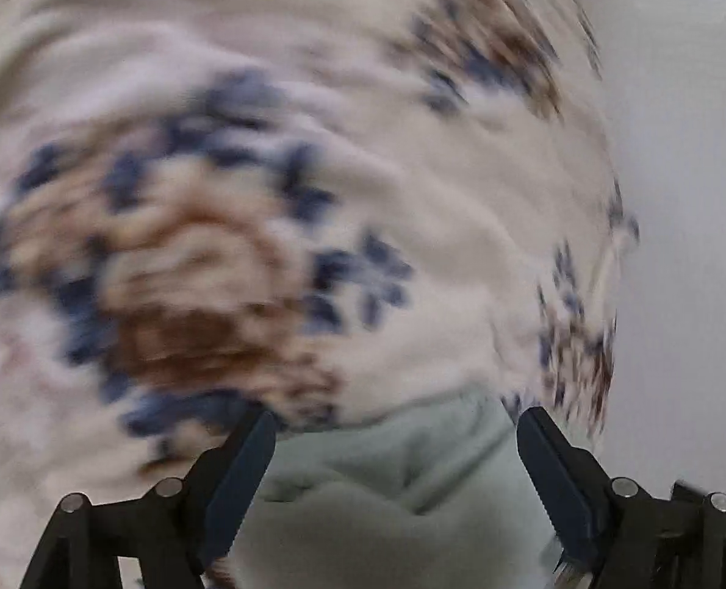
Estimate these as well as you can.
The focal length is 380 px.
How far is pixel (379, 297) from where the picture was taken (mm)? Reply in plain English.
In camera coordinates, pixel (379, 297) has a depth of 202 mm.
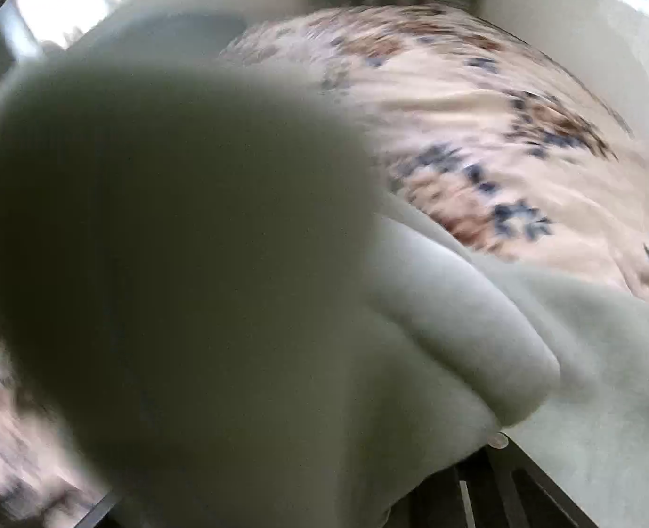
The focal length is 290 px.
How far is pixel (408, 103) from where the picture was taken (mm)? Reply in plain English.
In camera coordinates, pixel (408, 103) has a depth of 183 mm.
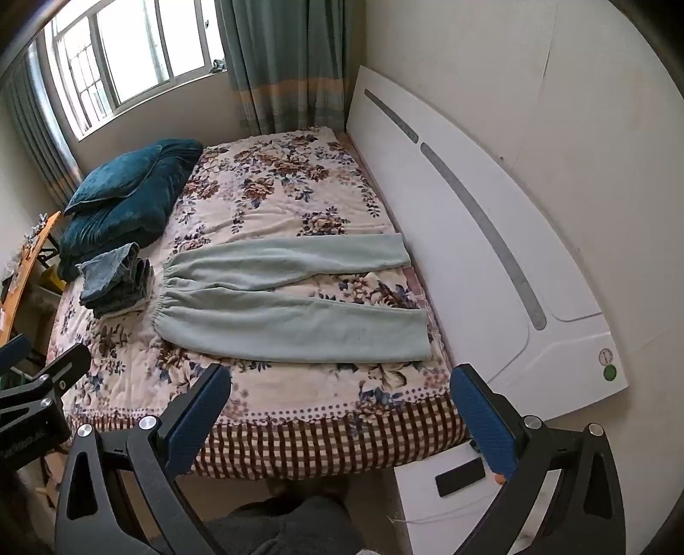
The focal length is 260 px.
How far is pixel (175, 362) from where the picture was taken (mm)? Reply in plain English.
In camera coordinates, pixel (175, 362) has a depth of 693 mm.
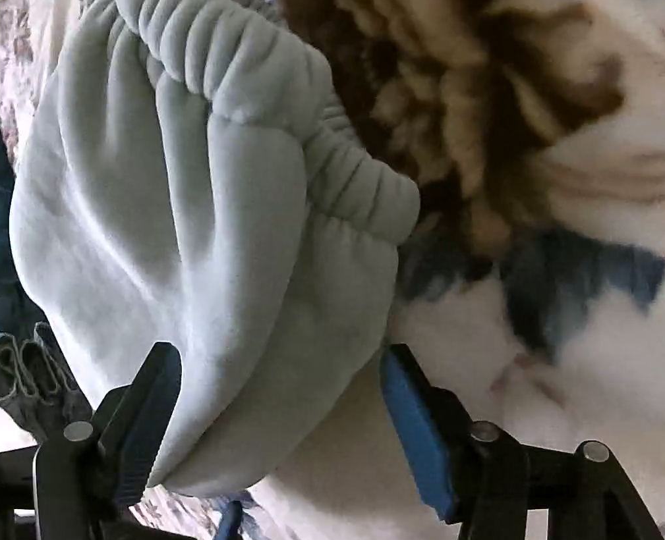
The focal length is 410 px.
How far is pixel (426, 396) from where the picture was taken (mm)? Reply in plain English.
In camera coordinates, pixel (426, 396) has a depth of 91 mm.
